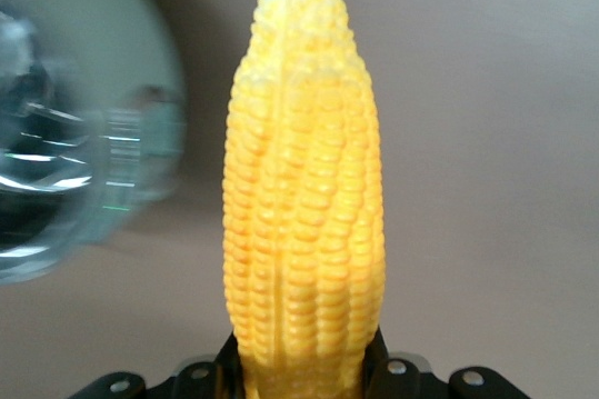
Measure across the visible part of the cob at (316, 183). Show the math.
Actual span ≈ 4.2 cm
Edges: (223, 185), (380, 182)
Span in pixels = √((380 − 223)² + (185 − 182)²) = 157 px
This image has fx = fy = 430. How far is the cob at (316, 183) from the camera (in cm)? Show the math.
Depth = focal length × actual span / span in pixels = 430 × 4.2 / 157 = 11.5 cm
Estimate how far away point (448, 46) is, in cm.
33.0
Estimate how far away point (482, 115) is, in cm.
35.2
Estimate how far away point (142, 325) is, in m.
0.492
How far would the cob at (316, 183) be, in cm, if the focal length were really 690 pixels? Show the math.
Depth = focal length × actual span / span in pixels = 690 × 4.2 / 157 = 18.5 cm
